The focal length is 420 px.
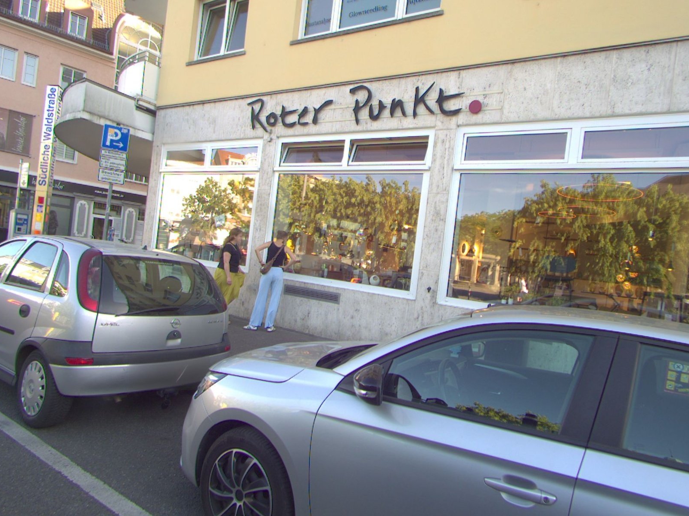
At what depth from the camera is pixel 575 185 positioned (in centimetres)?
635

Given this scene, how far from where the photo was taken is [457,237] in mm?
6547

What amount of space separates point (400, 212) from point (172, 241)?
254 inches

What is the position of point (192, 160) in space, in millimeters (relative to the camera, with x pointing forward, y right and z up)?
(11087, -3874, 2392)

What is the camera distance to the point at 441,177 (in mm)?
6449

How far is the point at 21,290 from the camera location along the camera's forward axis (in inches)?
144

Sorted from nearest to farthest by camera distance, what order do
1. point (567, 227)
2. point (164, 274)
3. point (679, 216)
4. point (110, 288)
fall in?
point (110, 288), point (164, 274), point (679, 216), point (567, 227)

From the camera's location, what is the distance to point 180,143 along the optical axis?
9.97 m

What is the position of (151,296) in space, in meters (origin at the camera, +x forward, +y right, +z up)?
(3.79, -1.68, -0.32)

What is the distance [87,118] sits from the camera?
30.8 ft

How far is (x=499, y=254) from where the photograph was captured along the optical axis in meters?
11.1

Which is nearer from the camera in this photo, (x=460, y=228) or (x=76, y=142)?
(x=460, y=228)

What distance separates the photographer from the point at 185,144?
9871mm

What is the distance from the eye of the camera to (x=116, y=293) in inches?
146

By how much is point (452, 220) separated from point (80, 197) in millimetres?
24796

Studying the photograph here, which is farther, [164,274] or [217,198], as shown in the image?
[217,198]

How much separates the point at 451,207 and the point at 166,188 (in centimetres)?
720

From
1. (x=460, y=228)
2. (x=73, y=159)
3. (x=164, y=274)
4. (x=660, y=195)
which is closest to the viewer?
(x=164, y=274)

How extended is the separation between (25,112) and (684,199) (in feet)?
93.6

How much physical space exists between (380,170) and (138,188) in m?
23.5

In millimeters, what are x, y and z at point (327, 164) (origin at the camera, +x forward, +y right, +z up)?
(7741, -300, 1619)

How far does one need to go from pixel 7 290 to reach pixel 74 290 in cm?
96

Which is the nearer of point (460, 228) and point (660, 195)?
point (460, 228)
